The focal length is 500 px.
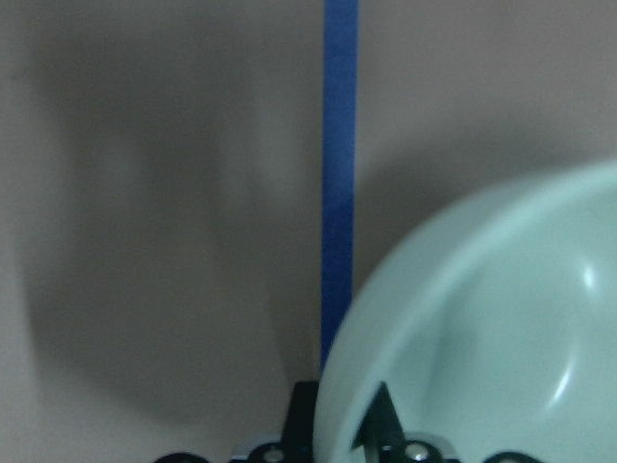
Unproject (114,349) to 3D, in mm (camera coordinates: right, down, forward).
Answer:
(-57, 35, 145)

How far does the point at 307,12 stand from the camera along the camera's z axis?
0.465 feet

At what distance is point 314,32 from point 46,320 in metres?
0.112

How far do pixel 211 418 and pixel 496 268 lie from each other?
10.0 centimetres

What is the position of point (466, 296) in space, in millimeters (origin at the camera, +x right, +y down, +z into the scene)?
(48, 20, 151)

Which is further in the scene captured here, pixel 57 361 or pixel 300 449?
pixel 57 361

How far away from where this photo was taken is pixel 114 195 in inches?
5.40

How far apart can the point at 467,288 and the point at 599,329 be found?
0.161 feet

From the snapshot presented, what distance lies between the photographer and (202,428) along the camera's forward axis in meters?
0.156

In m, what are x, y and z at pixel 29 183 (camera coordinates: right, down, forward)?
(-0.075, -0.013, 0.131)

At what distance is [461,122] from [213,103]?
78 millimetres

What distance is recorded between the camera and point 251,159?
0.476ft

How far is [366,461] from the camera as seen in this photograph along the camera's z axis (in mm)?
144

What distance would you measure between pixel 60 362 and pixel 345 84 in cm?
11.6

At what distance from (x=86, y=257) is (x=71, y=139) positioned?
33mm

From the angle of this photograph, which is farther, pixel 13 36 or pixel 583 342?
pixel 583 342

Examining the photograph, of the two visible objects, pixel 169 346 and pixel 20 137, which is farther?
pixel 169 346

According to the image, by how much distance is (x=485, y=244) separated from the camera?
0.465 ft

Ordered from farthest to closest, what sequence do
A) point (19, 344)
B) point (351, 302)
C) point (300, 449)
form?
1. point (351, 302)
2. point (19, 344)
3. point (300, 449)

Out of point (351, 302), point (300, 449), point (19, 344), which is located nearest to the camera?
point (300, 449)

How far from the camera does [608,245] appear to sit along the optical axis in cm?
15.1

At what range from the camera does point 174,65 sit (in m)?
0.135

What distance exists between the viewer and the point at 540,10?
16.0cm
